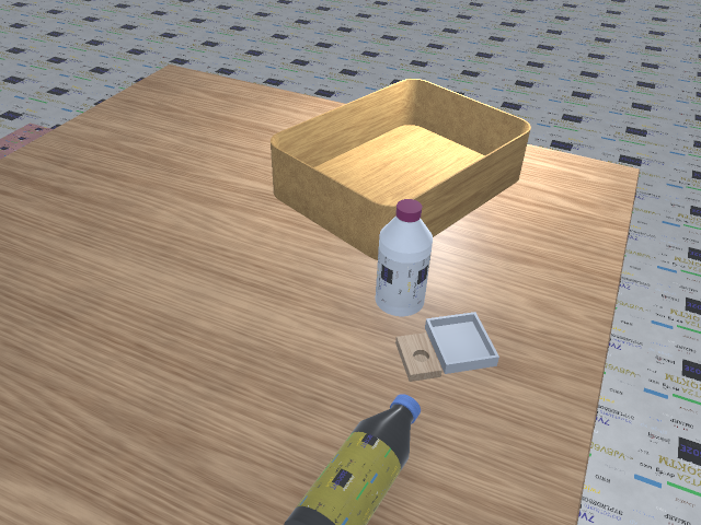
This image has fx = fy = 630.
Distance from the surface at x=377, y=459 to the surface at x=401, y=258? Approximately 25.4 cm.
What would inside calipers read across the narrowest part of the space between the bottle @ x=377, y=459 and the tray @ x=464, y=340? Approximately 8.5 cm.
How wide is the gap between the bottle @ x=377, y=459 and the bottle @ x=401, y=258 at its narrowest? Approximately 15.7 cm.
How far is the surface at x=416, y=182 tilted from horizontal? Approximately 0 deg.
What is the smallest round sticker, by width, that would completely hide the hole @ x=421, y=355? Approximately 1.9 cm.
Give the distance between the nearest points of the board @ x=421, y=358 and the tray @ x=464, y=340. Approximately 0.5 cm.
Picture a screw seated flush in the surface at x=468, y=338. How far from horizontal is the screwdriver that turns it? Approximately 90 deg.
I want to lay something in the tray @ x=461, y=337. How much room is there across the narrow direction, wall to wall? Approximately 5.9 cm.
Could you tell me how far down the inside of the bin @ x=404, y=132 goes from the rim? Approximately 9.2 cm.
